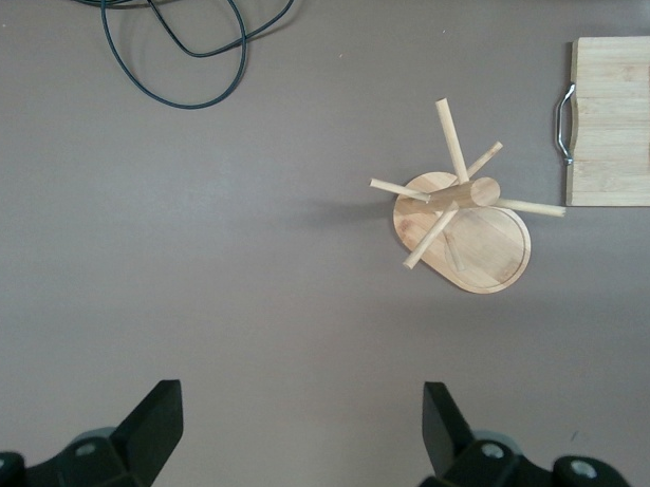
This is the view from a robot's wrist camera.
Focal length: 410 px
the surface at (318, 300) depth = 63.5 cm
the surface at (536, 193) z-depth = 61.1 cm
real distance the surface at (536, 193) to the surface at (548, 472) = 58.7 cm
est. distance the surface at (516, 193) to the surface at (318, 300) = 34.0 cm
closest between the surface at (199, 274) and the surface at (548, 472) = the surface at (548, 472)
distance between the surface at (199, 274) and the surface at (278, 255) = 12.9 cm
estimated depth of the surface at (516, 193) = 61.3 cm
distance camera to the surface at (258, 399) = 64.7 cm
